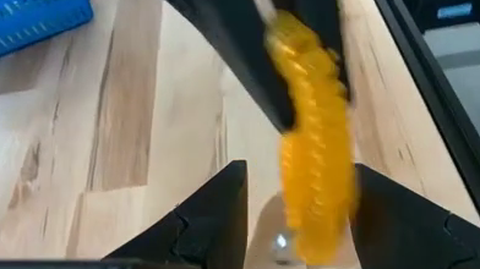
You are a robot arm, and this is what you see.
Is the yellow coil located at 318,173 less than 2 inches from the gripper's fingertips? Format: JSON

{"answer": true}

